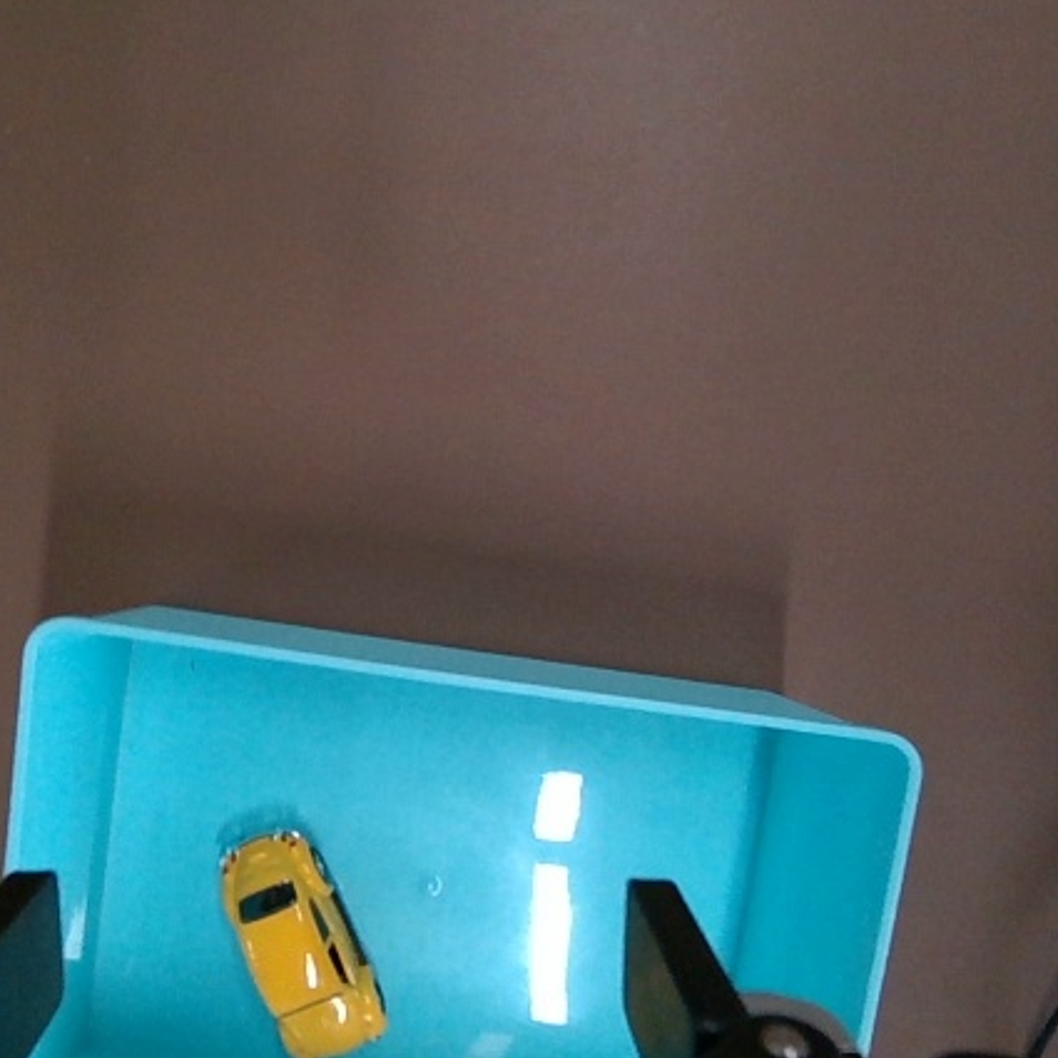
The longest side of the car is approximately 4 inches.
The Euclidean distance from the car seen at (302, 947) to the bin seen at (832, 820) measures 9 inches.
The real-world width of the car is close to 2 inches.
